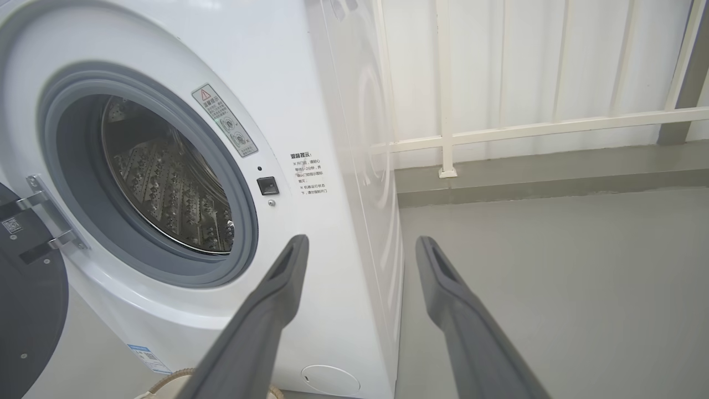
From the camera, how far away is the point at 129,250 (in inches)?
16.94

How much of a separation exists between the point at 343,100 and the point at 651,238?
0.94 meters

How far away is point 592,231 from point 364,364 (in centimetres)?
78.4

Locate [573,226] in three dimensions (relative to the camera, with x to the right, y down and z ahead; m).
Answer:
(0.675, 0.078, 0.803)

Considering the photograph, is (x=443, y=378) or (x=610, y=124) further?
(x=610, y=124)

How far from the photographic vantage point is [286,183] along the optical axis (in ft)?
0.99

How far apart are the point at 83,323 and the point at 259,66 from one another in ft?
3.75

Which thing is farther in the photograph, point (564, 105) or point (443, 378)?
point (564, 105)

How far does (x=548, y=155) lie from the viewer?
1.08m

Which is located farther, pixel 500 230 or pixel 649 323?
pixel 500 230

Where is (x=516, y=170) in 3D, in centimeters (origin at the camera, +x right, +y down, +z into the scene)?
(64.4, -11.7, 104.6)

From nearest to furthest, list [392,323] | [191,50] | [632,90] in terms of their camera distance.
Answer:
[191,50] < [392,323] < [632,90]

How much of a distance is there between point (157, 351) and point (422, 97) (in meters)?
1.04

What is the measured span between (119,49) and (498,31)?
3.286ft

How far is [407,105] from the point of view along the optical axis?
39.54 inches

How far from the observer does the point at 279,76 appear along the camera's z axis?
23.0 centimetres

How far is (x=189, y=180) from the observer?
0.67 metres

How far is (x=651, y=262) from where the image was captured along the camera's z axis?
622 mm

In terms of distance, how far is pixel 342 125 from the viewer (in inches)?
10.46

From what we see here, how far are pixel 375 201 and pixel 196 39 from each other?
10.87 inches

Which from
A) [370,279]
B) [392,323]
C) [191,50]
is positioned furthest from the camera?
[392,323]

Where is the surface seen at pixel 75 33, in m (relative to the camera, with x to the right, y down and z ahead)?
(-0.282, -0.172, 0.259)

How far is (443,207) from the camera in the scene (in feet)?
3.37
